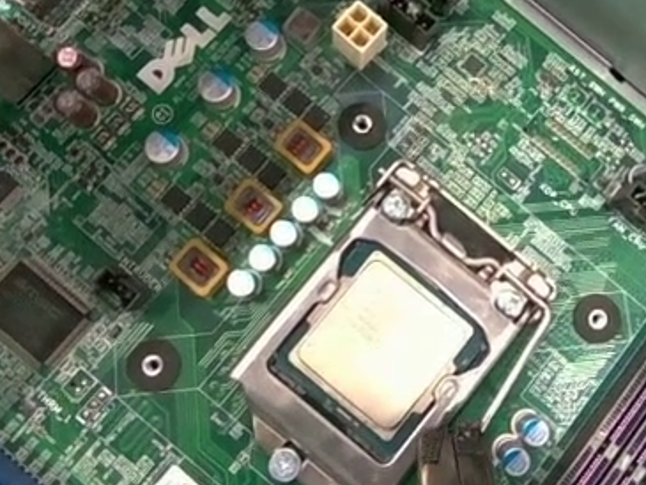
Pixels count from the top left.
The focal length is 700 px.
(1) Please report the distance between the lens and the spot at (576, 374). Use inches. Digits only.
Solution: 6.6
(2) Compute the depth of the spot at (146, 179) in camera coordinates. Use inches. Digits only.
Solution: 6.9
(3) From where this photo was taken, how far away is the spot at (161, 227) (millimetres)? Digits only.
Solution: 174
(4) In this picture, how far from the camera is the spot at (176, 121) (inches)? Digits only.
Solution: 7.0
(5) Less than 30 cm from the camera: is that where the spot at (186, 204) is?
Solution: yes
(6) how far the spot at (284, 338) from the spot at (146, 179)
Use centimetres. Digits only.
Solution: 5.2
